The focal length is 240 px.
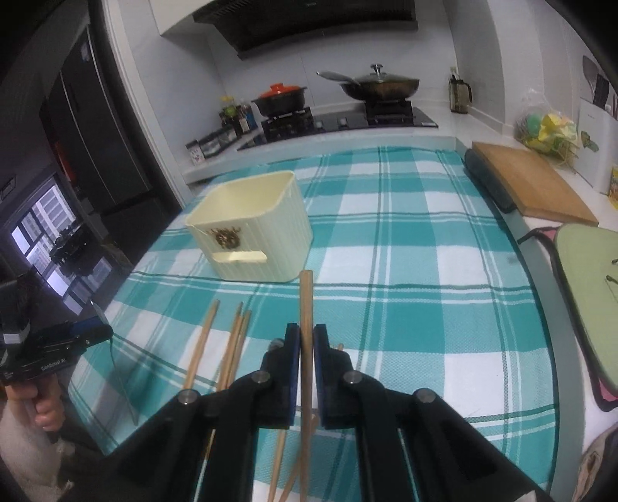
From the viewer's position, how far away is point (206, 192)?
28.76 inches

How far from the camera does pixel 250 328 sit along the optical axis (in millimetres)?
312

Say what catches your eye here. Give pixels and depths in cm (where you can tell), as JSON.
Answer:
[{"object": "green mat", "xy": [591, 285]}, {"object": "holder", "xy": [251, 228], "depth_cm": 28.7}, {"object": "wooden cutting board", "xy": [529, 185]}]

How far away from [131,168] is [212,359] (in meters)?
1.026

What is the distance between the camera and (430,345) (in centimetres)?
23.0

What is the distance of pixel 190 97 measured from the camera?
2.638 feet

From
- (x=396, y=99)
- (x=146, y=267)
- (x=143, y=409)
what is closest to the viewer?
(x=143, y=409)

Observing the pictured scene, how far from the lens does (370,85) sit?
0.605 metres

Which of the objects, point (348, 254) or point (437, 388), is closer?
point (437, 388)

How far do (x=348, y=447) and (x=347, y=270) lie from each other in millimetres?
238

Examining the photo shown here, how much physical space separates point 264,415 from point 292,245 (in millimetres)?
277

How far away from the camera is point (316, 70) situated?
0.887 meters

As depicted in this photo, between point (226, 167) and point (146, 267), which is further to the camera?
point (226, 167)

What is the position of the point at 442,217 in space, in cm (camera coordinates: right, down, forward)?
(24.6, -8.8, 36.8)

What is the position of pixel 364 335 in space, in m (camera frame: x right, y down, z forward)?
(0.069, 0.081, 0.265)

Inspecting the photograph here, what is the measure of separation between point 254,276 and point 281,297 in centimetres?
5.8

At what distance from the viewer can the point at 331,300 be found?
312 millimetres

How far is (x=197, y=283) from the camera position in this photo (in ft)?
1.342
